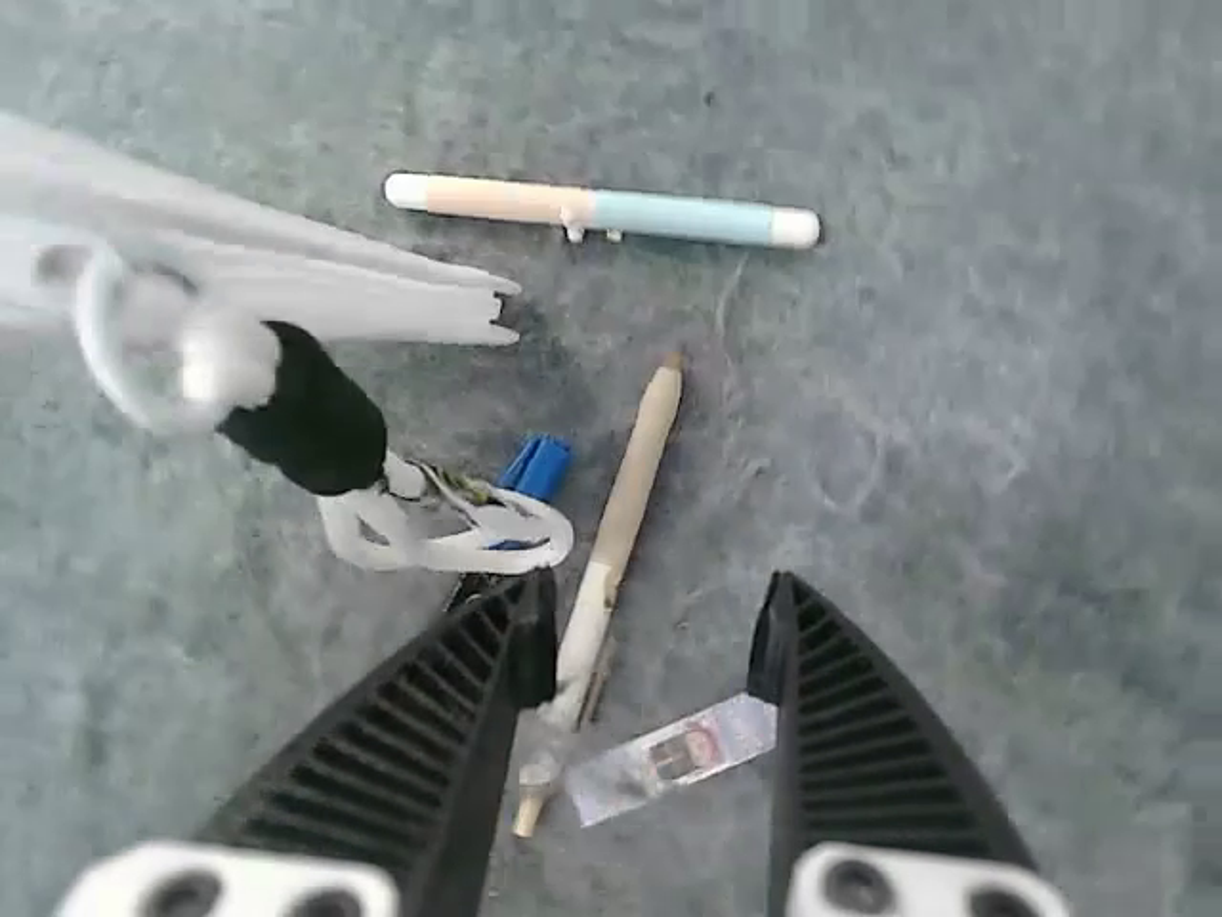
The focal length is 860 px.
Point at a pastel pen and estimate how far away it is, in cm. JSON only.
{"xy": [602, 213], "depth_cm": 27.8}
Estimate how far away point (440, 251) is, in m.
0.292
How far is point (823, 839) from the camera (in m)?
0.082
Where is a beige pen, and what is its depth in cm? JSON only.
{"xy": [625, 501], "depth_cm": 25.3}
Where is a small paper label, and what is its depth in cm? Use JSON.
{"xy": [659, 755], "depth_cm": 24.0}
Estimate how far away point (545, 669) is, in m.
0.123
